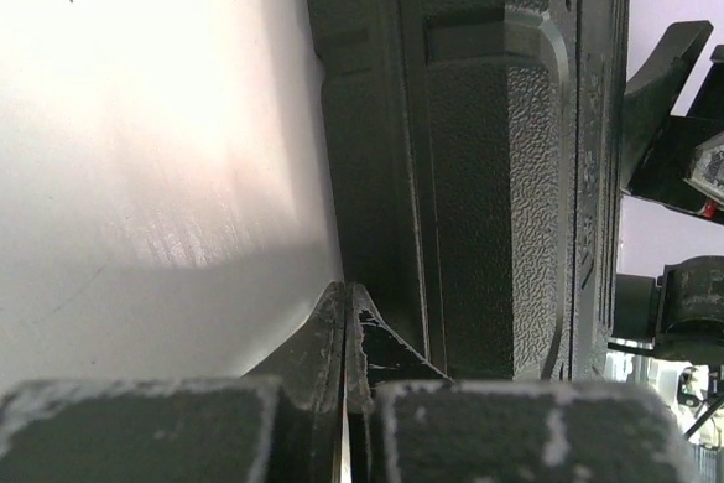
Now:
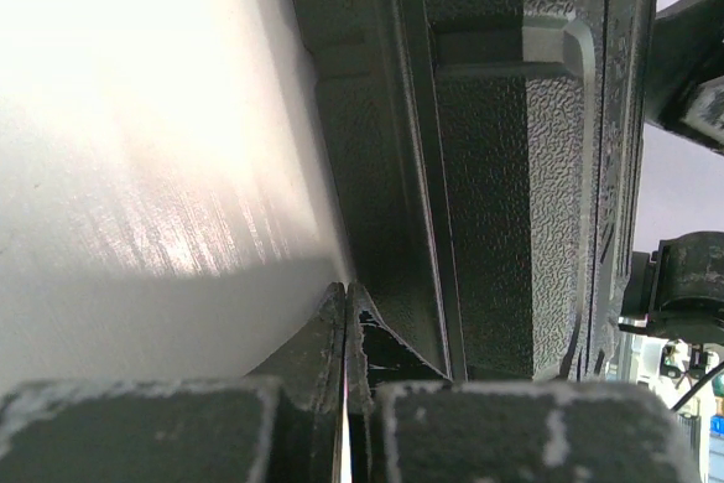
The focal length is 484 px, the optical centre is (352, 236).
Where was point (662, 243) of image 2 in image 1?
[667, 268]
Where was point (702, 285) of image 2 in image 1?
[704, 307]
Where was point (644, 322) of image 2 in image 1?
[651, 345]
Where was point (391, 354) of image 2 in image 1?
on the gripper
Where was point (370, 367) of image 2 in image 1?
on the gripper
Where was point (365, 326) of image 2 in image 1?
on the gripper
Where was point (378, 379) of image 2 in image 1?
on the gripper
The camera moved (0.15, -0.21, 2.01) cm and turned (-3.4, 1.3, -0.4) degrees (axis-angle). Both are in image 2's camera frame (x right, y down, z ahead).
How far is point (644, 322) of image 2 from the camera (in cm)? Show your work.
Same point in image 1: (651, 345)
Lens distortion: small
Corrected for the turn = (651, 345) rotated by (3.4, -1.3, 0.4) degrees = (632, 316)
Disparity in x = 632 - 644 = -12 px
Pixels from centre = 632 - 352 = 280 px
Depth = (focal length * move right - pixels from centre * move ahead) / disparity = (484 * 0.15 - 280 * 2.01) / (-12) = (72.6 - 562.8) / (-12) = -490.2 / (-12) = 40.9 cm
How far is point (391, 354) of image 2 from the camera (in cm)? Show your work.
Same point in image 1: it moves with the camera, so can't triangulate
Depth by eye ~ 9.0 cm
